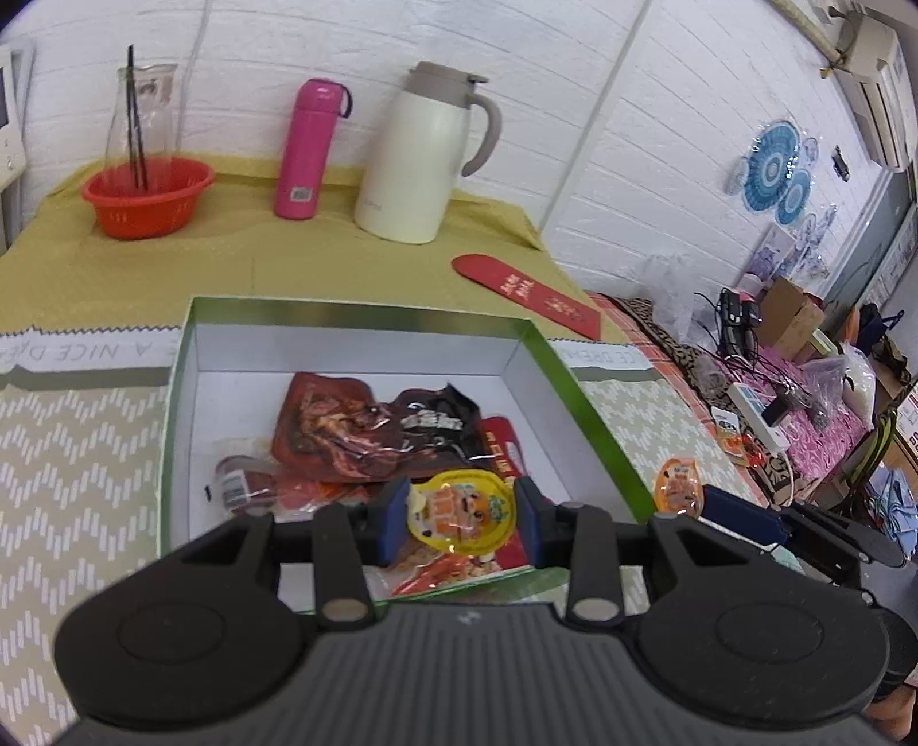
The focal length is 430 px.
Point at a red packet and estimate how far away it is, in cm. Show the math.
Pixel: (486, 270)
Edges: (458, 256), (600, 328)
Size in the image = √((600 - 458)² + (328 - 256)²) = 159 px
True size ≈ 22.7 cm
Distance = focal length × true size / size in the image = 430 × 22.7 / 159 = 61.4 cm
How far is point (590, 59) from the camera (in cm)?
57.3
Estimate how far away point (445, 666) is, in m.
0.047
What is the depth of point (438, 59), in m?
0.506
